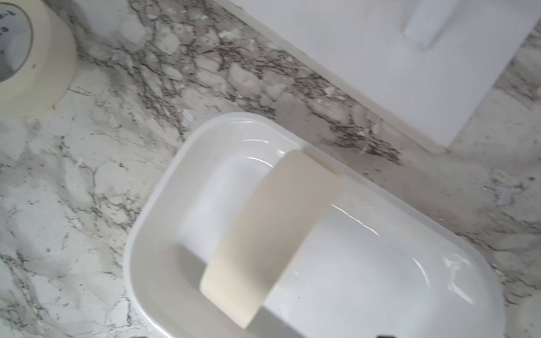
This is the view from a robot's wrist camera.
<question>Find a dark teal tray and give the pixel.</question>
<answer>I don't see any dark teal tray in this image.</answer>
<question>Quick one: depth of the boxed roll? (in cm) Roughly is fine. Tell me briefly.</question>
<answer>The depth of the boxed roll is 14 cm.</answer>
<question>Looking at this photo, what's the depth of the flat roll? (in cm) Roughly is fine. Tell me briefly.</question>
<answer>The depth of the flat roll is 26 cm.</answer>
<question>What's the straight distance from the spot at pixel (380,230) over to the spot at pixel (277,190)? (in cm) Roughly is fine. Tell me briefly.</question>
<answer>Between the spot at pixel (380,230) and the spot at pixel (277,190), the distance is 14 cm.</answer>
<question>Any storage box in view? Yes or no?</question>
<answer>yes</answer>
